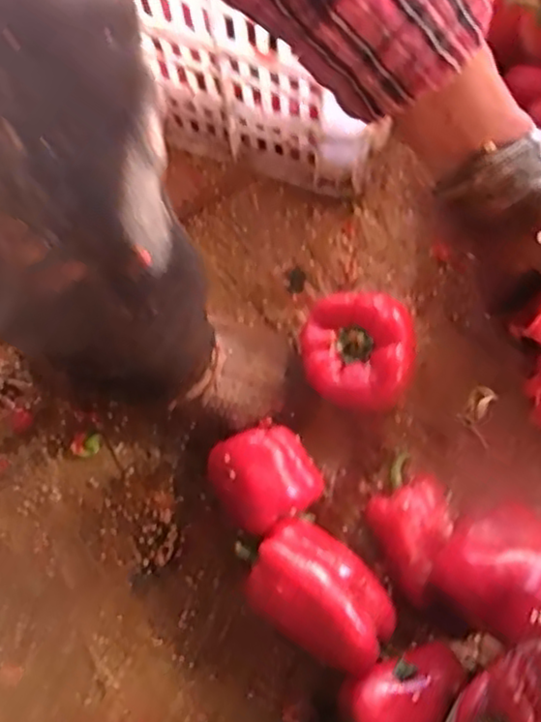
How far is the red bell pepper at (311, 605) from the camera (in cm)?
54.3
